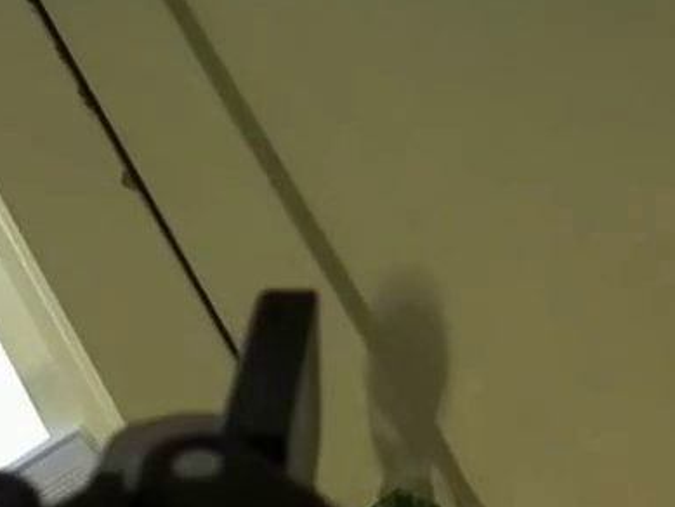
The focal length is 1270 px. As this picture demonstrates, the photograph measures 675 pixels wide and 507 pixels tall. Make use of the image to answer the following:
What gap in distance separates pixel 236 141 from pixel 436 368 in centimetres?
11.4

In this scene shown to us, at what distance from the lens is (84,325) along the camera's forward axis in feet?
1.545

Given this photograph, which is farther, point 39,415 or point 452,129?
point 39,415

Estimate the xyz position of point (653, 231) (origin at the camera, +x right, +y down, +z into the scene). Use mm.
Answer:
(120, -8, 476)

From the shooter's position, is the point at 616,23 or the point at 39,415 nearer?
the point at 616,23

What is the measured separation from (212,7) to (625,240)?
18.4cm

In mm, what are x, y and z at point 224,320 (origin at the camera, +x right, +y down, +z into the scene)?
(-41, 24, 470)

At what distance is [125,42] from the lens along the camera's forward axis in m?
0.493

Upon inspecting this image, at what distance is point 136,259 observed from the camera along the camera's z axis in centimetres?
47.4

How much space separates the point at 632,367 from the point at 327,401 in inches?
4.47

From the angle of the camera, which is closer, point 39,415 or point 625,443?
point 625,443

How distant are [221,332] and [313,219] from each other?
54mm

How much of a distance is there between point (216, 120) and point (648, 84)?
6.59 inches

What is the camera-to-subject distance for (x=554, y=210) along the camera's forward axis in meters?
0.479

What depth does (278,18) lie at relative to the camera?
498 millimetres

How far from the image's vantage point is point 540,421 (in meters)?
0.466

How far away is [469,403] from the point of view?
1.533ft

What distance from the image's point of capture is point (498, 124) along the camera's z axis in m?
0.486

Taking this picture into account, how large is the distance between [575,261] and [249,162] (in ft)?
0.422

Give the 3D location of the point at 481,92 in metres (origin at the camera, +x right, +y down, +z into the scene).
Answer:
(0.056, -0.062, 0.489)

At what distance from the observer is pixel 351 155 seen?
486mm
